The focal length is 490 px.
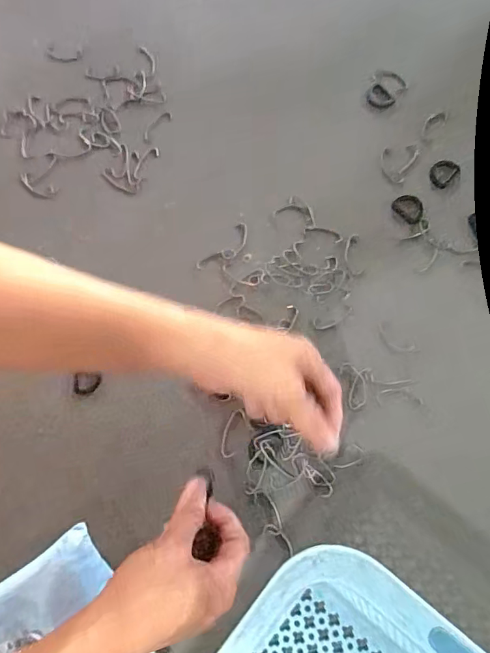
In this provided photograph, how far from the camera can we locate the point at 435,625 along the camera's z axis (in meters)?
0.27

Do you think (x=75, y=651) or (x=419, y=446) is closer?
(x=75, y=651)

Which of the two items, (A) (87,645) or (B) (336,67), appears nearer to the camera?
(A) (87,645)

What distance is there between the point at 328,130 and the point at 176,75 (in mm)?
158

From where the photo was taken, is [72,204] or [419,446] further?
[72,204]

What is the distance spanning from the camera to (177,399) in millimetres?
416

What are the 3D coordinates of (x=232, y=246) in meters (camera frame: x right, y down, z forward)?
(-0.011, -0.074, 0.448)

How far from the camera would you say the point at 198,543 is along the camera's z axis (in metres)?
0.33

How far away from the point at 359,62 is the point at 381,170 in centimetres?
11.9

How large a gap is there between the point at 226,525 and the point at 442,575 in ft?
0.60

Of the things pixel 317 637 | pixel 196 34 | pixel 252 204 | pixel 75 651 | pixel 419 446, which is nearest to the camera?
pixel 75 651

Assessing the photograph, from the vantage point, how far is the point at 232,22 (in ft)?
1.73

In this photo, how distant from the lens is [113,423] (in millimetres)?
410

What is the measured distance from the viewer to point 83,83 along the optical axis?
0.49 meters

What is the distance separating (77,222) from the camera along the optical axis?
454mm

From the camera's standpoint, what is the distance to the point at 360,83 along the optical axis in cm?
48.7

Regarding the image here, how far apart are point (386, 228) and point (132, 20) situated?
347mm

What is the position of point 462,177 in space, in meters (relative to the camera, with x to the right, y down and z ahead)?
(0.210, -0.143, 0.469)

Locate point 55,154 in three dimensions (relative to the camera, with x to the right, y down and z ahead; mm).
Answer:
(-182, -165, 466)

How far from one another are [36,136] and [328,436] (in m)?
0.39

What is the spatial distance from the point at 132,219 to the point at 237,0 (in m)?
0.27

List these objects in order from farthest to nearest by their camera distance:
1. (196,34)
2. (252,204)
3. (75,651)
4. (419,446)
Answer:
(196,34) > (252,204) > (419,446) > (75,651)

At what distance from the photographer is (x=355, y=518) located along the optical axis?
389mm
